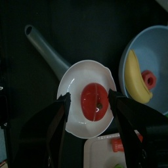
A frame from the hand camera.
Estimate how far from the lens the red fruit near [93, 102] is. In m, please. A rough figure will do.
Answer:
0.19
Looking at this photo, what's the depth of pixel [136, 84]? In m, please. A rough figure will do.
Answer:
0.20
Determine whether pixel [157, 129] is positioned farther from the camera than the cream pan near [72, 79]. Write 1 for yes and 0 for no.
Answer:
0
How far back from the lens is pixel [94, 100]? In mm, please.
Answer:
195
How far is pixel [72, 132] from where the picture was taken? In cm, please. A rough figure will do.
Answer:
21
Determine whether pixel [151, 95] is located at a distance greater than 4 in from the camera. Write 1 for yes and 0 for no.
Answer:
1
